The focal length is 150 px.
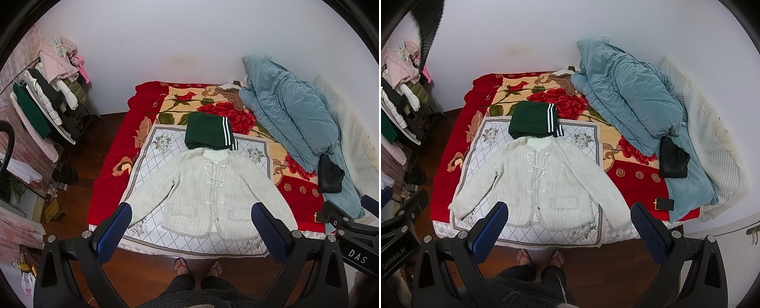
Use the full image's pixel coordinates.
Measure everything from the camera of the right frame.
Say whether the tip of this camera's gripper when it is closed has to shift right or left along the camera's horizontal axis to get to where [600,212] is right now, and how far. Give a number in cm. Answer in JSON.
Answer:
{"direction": "right", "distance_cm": 15.8}

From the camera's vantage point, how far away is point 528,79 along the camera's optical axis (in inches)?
48.21

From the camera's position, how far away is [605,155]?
0.900 metres

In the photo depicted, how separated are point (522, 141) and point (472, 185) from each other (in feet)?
1.363

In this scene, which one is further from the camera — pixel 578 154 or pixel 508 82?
pixel 508 82

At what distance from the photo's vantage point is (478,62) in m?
1.030

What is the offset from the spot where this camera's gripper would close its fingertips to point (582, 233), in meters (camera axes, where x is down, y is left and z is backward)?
(0.328, -0.063, -0.537)

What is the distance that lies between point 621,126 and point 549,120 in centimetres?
50.0

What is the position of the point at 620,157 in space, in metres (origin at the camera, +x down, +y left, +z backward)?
(-0.020, -0.331, -0.906)

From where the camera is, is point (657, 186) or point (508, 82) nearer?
point (657, 186)

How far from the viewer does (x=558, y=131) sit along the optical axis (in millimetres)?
909

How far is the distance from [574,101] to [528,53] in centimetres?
70.7

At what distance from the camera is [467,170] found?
2.480 ft

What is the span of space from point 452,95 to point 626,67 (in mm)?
1984

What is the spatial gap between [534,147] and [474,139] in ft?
1.519

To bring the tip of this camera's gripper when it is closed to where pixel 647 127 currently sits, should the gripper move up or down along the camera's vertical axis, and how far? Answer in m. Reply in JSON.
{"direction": "up", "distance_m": 0.255}

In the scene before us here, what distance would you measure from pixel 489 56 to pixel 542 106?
0.917 metres

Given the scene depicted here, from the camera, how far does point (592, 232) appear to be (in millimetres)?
672

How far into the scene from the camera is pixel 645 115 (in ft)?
2.648

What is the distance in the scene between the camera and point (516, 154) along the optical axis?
2.726ft

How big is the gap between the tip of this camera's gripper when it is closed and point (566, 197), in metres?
0.623

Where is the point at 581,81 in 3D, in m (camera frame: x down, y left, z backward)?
(-0.656, -0.093, -1.088)

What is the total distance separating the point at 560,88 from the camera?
1177mm

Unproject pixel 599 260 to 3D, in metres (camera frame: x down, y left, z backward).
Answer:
(0.820, -0.242, -0.983)
